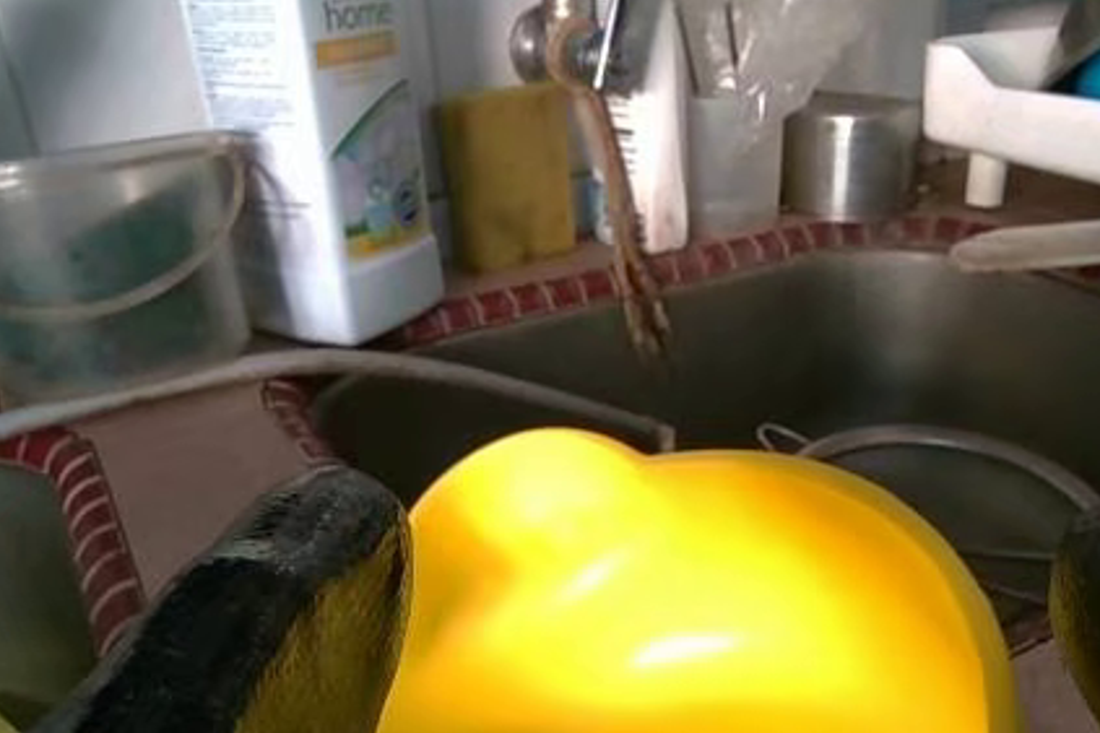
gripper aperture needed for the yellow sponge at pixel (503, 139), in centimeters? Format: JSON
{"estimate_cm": 7}

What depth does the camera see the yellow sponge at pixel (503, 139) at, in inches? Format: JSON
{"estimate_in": 22}

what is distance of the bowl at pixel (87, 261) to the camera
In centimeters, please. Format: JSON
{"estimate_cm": 38}

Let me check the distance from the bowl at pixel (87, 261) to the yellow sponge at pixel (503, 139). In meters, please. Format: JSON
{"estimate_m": 0.23}

